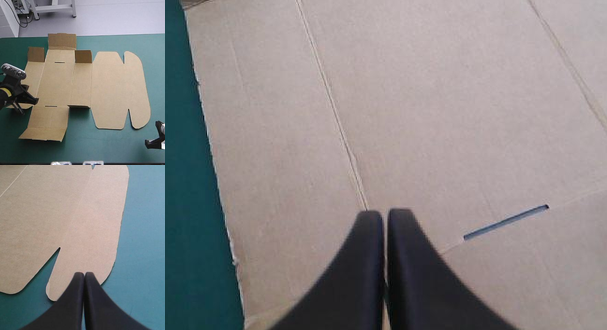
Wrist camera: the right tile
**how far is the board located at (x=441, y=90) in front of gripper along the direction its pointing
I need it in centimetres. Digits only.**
23.5

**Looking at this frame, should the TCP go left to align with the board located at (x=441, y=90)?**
No.

